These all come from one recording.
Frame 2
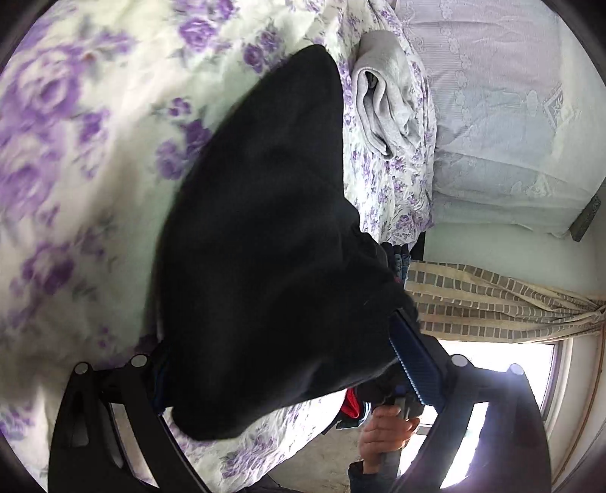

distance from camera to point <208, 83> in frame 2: 8 centimeters.
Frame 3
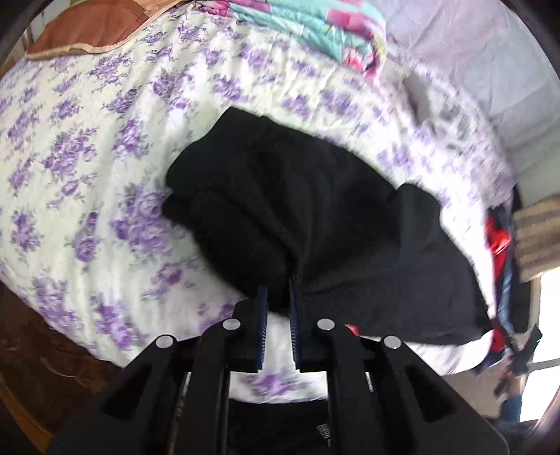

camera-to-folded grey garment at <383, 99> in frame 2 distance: 27 centimeters.
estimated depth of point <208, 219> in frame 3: 15 centimeters.
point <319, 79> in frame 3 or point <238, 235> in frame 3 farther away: Point <319, 79> in frame 3.
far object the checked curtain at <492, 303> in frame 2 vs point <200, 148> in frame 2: The checked curtain at <492, 303> in frame 2.
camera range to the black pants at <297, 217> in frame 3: 17 centimeters.
